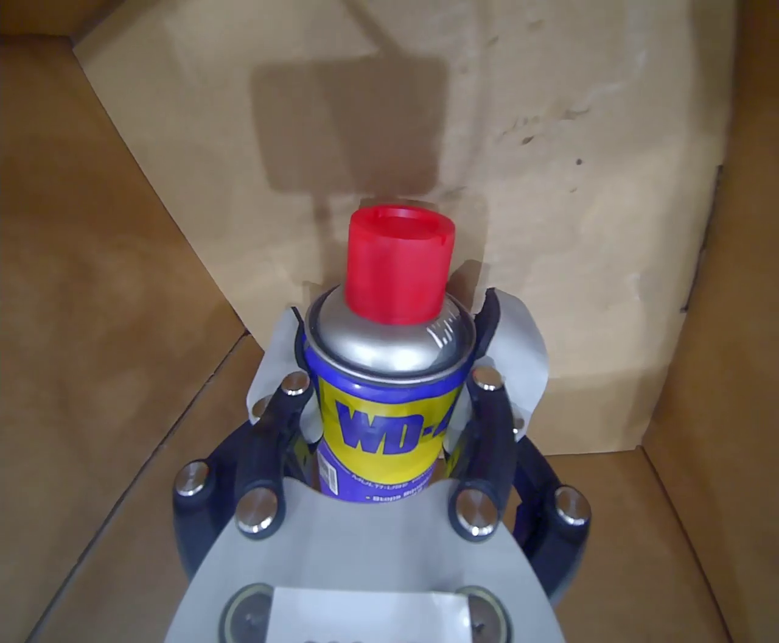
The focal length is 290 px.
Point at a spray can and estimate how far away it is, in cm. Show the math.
Position in the image: (387, 340)
Opposite edges: (305, 353), (471, 353)
Apparent span = 471 − 305 = 166 px
Real span ≈ 5.4 cm
Distance from the camera = focal length × real span / apparent span = 290 × 5.4 / 166 = 9.4 cm
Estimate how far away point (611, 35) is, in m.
0.075
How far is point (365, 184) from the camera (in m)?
0.112
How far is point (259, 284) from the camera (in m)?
0.148
